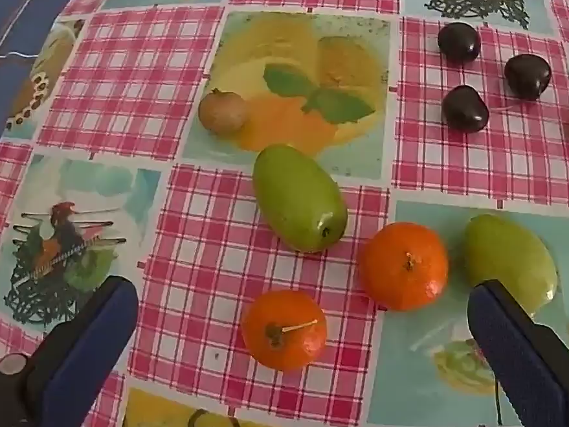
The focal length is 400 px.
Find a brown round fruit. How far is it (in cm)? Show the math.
Location: (222, 111)
Opposite edges: (206, 95), (240, 129)
Span in the image = sqrt((240 - 206)**2 + (129 - 95)**2) = 48 px
Real span ~ 2.6 cm
Depth = focal length * real span / span in the image = 400 * 2.6 / 48 = 21.7 cm
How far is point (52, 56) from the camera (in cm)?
27.7
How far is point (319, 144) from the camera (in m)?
0.218
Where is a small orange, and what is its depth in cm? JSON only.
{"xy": [402, 260], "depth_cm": 15.6}
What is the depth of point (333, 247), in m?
0.194
